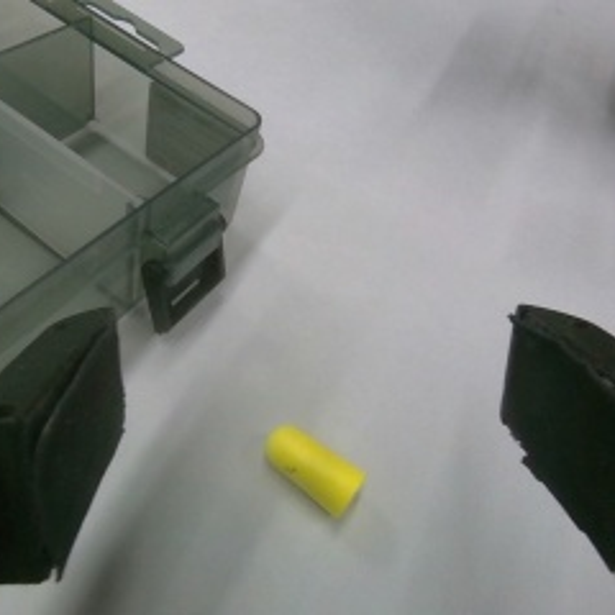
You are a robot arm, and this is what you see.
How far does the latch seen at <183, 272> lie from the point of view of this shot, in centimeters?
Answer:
It's about 13.8 cm away.
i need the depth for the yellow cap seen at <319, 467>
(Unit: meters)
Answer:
0.130 m or so.
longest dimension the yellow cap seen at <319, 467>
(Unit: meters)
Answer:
Around 0.024 m, longest side.
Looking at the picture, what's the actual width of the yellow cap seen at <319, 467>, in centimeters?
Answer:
About 1.2 cm.
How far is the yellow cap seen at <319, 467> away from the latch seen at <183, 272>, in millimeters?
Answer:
roughly 57 mm
